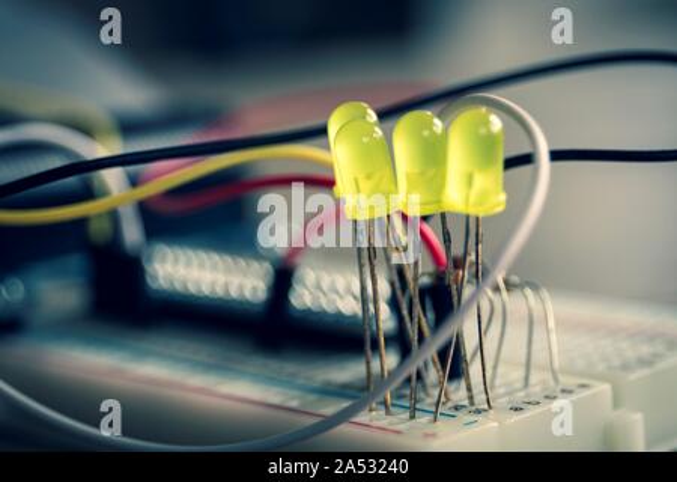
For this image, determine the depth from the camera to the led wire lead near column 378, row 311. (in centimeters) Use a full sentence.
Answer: Judging by eye, the led wire lead near column 378, row 311 is 14.6 centimeters from the camera.
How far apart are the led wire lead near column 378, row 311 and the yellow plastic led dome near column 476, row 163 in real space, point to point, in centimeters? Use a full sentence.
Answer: The distance from the led wire lead near column 378, row 311 to the yellow plastic led dome near column 476, row 163 is 1.7 centimeters.
